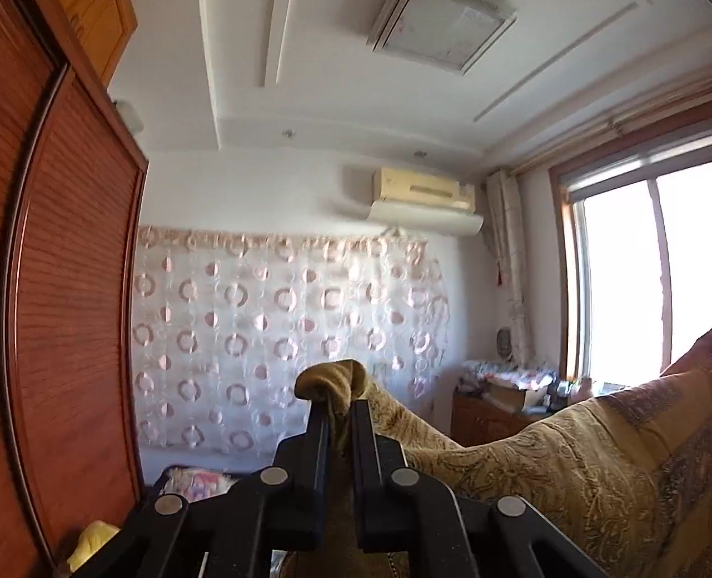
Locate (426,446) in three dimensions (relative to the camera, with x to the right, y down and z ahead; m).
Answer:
(0.037, 0.080, 0.161)

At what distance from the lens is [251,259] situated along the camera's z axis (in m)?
2.088

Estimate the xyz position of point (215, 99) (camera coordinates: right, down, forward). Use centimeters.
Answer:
(-82.6, -118.6, 174.2)

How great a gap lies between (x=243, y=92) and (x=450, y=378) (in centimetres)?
238.8

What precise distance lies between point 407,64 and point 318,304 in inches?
61.36

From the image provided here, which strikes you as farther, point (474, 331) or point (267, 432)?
point (474, 331)

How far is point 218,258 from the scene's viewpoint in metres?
2.028

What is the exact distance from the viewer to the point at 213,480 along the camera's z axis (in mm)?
1235

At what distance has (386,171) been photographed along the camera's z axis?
2.297 meters

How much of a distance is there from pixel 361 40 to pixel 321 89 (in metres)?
0.453

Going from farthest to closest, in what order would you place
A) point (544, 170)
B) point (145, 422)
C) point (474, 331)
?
point (474, 331) → point (544, 170) → point (145, 422)

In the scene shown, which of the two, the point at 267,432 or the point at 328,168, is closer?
the point at 267,432

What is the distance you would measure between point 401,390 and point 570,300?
4.312 feet

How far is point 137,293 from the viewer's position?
1.847 m

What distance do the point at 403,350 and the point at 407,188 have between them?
3.688ft

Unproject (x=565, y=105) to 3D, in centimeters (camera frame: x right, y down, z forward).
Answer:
(127.8, -115.9, 159.4)

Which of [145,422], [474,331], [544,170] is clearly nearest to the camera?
[145,422]

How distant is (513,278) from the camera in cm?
227.9

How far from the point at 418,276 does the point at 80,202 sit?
6.873ft

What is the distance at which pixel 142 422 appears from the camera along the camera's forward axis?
5.786ft

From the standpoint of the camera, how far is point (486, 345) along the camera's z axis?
8.370 ft

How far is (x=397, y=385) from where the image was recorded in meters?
2.288

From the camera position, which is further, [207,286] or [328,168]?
[328,168]
